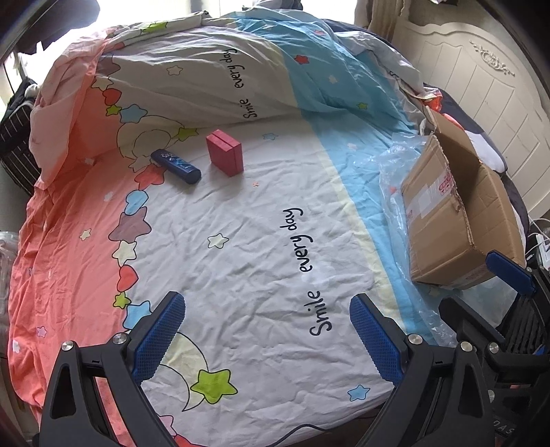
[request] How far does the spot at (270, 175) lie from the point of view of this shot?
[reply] 0.401 meters
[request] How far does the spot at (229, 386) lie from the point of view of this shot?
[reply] 0.235 meters
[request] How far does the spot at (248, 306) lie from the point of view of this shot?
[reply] 0.288 meters
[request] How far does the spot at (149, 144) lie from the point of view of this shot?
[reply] 0.447 meters
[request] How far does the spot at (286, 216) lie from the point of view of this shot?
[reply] 0.358 meters
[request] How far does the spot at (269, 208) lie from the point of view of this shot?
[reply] 0.365 meters
